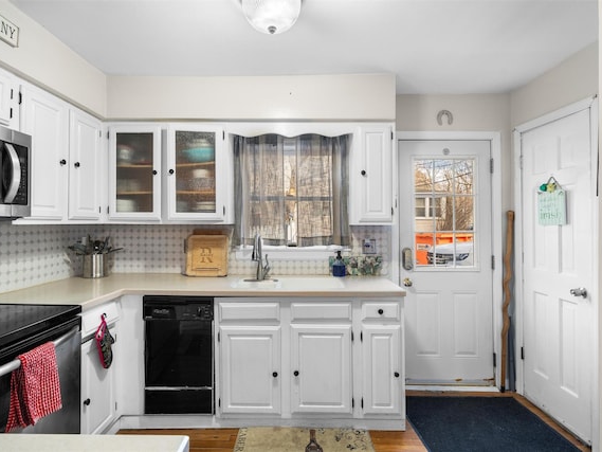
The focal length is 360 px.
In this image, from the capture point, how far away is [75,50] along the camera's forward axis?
2.26 m

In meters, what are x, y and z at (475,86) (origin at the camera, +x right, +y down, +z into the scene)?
(1.40, -1.12, 2.90)

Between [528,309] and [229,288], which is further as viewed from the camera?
[528,309]

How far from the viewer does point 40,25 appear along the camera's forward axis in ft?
6.48

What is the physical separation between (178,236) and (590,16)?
3.02m

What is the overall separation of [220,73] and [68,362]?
2.08 metres

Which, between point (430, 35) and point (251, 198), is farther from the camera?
point (251, 198)

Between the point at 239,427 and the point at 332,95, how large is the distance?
7.87 ft

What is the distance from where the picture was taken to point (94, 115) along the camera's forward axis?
2546 mm

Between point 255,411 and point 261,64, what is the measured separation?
234 centimetres

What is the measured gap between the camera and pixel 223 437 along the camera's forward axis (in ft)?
7.39

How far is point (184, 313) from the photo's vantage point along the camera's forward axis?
7.52 feet

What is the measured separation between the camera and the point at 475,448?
2.22 meters

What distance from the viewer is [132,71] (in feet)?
8.42

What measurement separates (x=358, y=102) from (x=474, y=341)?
216 cm

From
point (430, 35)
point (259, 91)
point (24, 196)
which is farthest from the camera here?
point (259, 91)

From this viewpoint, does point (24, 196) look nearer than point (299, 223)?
Yes

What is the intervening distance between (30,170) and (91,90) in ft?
2.94

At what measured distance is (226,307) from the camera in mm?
2302

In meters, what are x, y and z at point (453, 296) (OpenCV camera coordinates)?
(1.27, 0.59, 3.02)

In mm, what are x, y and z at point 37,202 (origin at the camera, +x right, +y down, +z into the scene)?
(-1498, -133, 1983)

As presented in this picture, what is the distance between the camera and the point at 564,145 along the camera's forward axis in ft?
8.08

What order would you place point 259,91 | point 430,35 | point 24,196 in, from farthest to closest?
point 259,91 > point 430,35 > point 24,196
